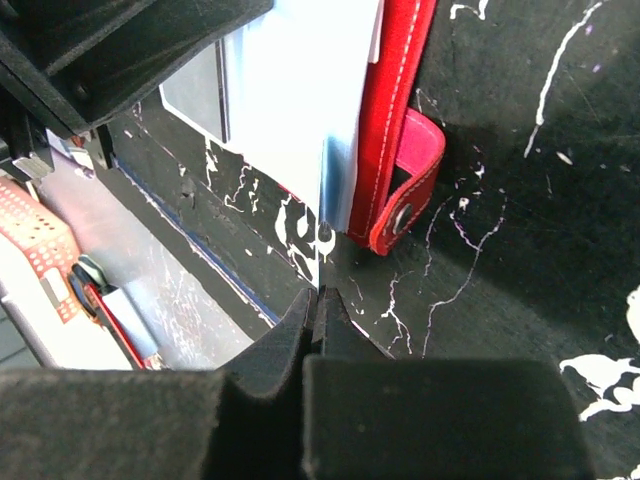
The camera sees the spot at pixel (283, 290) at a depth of 27.5 cm.
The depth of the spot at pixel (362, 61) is 13.5 cm.
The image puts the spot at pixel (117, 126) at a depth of 35.6 cm.
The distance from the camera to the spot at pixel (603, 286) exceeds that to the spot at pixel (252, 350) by 3.1 cm.
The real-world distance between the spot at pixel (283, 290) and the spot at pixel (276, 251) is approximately 3.3 cm.
